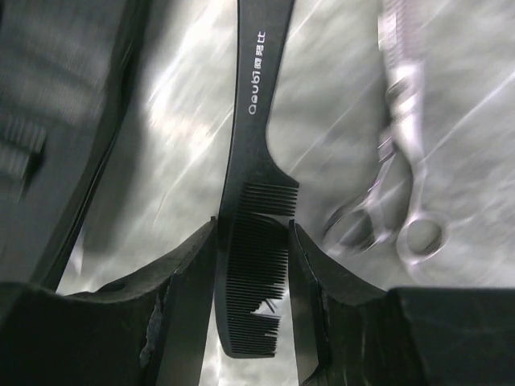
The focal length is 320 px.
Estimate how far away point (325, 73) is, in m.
0.12
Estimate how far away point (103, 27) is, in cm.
10.9
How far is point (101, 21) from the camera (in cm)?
10.9
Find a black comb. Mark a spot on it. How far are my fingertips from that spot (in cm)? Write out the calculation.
Where the fingertips would meet: at (252, 230), depth ≈ 14.9 cm
Black comb: at (260, 192), depth ≈ 14.2 cm
Forward = object depth - fingertip depth = 14.2 - 14.9 = -0.7 cm
Right of the fingertips ≈ 0.4 cm
Down from the fingertips ≈ -1.8 cm
Total distance = √(forward² + right² + down²) = √((-0.7)² + 0.4² + (-1.8)²) = 2.0 cm
